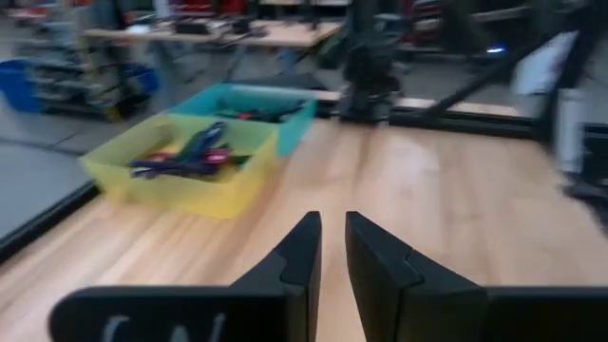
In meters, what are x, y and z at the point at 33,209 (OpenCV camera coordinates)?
(-1.649, 0.214, 1.840)

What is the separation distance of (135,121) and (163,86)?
1.378ft

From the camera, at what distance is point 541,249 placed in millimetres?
380

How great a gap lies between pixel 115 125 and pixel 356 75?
286.8cm

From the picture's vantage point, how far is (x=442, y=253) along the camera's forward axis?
378mm

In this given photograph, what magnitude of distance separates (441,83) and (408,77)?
412 millimetres

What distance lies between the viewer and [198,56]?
431.5 cm

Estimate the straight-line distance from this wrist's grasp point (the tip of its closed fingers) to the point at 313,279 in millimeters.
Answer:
43

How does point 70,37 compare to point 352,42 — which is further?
point 70,37

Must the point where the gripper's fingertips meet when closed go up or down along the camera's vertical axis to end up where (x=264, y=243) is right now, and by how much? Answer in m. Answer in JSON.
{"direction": "down", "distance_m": 0.071}

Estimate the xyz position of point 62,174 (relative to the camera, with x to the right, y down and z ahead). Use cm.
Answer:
(-173.0, 0.2, 215.6)

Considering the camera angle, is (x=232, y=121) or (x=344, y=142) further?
(x=344, y=142)

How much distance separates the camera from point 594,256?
36.8 cm

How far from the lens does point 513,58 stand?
0.540 metres

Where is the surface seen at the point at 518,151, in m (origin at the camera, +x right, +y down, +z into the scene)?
(0.402, -0.043, 0.579)

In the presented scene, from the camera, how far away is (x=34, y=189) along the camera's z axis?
2.009 m

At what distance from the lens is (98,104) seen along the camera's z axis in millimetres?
2706

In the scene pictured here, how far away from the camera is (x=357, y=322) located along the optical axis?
1.002 ft

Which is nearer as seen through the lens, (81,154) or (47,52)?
(81,154)

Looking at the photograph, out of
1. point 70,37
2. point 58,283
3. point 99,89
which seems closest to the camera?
point 58,283

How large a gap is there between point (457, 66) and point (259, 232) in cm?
462.5

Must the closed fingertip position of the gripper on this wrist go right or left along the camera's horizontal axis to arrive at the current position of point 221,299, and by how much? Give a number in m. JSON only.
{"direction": "left", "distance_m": 0.020}

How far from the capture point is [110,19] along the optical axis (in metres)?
2.275

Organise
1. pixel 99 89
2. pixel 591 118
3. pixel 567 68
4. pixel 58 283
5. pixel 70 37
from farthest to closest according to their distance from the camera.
pixel 99 89 → pixel 70 37 → pixel 591 118 → pixel 567 68 → pixel 58 283

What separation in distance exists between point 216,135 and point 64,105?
3.261 metres

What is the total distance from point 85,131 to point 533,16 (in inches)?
128.77

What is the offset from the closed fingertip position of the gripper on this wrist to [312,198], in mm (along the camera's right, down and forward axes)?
(-2, 18, 364)
